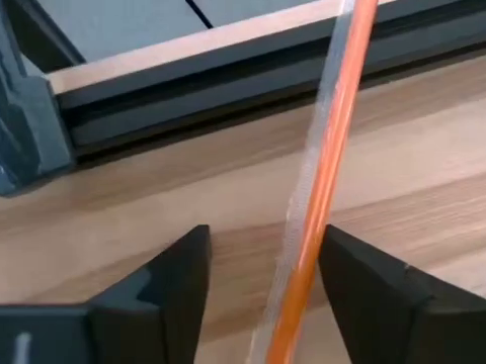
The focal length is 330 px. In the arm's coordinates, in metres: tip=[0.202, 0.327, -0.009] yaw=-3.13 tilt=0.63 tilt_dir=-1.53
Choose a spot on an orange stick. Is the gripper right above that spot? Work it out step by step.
Orange stick: at (296, 297)
Going straight down, the gripper lands at: (266, 241)
Error right in the image ≈ 0.006 m
Error up in the image ≈ -0.017 m
Image right, in the arm's axes = (cos(yaw), sin(yaw)) = (cos(-3.13), sin(-3.13)) = (-1.000, -0.012)
Image up, in the arm's axes = (-sin(yaw), cos(yaw)) = (0.012, -1.000)
Move = error right × image right + error up × image up = 0.006 × (-1.000, -0.012) + (-0.017) × (0.012, -1.000) = (-0.006, 0.017) m
New position = tip + move = (0.202, 0.327) + (-0.006, 0.017) = (0.196, 0.344) m
Distance to move = √((-0.006)² + 0.017²) = 0.018 m
Lined up (within 0.02 m)? 0.018 < 0.02, so yes
